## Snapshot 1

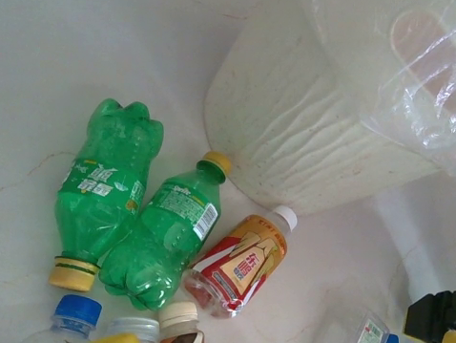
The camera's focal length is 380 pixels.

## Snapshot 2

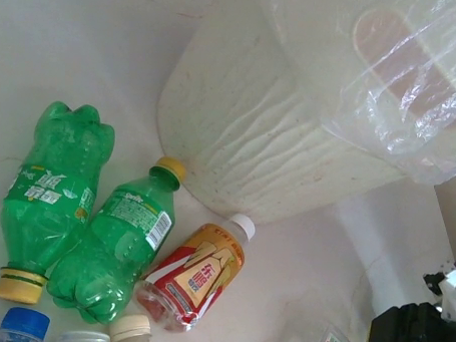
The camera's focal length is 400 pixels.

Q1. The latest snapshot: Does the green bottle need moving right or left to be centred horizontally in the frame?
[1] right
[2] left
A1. 1

